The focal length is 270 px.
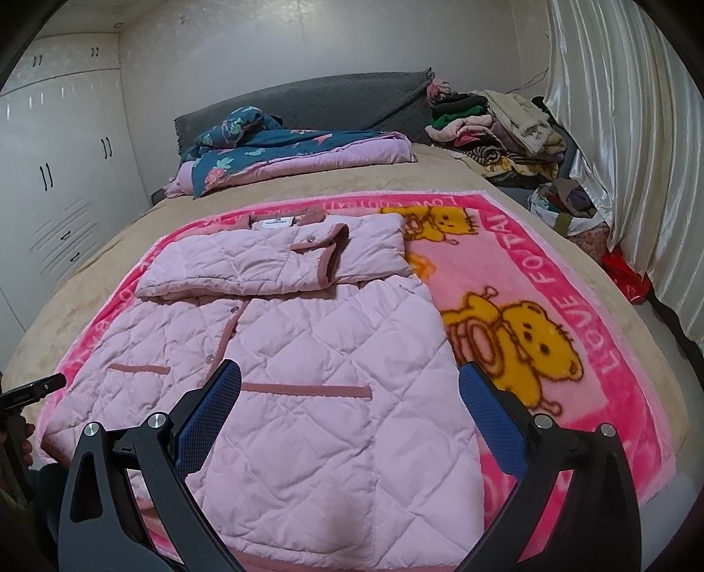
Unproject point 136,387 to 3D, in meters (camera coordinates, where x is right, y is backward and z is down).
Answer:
(-0.271, -0.246, 0.127)

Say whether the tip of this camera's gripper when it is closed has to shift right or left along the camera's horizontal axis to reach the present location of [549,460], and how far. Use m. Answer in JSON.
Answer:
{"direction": "right", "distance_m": 0.051}

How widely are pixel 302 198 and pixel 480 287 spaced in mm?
715

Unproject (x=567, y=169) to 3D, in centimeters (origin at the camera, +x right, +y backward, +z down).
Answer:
(141.8, -120.9, -77.1)

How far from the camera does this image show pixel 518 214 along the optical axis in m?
0.621

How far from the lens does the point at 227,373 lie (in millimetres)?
94

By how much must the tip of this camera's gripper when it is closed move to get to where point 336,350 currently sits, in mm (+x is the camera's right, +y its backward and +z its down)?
(-16, -155, 31)

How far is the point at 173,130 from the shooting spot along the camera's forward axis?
1.848m

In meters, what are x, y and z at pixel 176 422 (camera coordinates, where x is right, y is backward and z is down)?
(-0.054, -0.064, 0.042)

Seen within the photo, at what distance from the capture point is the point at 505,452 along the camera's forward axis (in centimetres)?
6.3

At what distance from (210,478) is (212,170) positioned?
1.494 metres

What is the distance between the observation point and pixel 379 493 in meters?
0.160

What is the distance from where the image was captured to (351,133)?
4.278 ft

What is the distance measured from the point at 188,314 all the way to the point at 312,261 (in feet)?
0.699

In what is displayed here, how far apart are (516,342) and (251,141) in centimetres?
163.8

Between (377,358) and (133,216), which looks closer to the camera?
(377,358)

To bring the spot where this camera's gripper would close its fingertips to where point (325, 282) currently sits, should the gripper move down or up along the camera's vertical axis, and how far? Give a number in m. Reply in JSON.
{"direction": "up", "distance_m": 0.044}

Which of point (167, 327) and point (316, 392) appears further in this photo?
point (167, 327)

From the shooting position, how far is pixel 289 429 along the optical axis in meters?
0.211

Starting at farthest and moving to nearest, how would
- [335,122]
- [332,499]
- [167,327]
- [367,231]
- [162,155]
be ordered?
[162,155], [335,122], [367,231], [167,327], [332,499]

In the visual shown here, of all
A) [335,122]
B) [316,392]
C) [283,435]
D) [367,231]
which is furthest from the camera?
[335,122]

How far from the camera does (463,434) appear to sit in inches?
7.53

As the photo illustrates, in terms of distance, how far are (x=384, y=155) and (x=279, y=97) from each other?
3.874 ft

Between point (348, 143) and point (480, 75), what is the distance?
1.581 m

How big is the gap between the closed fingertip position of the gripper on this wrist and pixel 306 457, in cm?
12.4

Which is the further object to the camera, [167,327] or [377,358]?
[167,327]

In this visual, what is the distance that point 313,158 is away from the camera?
1.230 meters
